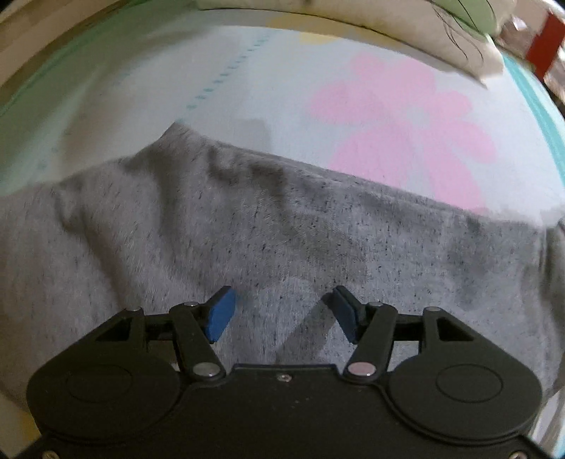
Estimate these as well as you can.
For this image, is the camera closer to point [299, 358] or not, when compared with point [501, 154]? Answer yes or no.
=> Yes
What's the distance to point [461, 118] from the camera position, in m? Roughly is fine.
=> That's 0.27 m.
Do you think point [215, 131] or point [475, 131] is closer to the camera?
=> Point [215, 131] is the nearer one.
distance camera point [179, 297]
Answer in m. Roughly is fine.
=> It's 0.14 m away.
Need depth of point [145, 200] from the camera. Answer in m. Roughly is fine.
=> Its depth is about 0.17 m.
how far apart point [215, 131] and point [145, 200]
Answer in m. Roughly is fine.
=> ~0.09 m
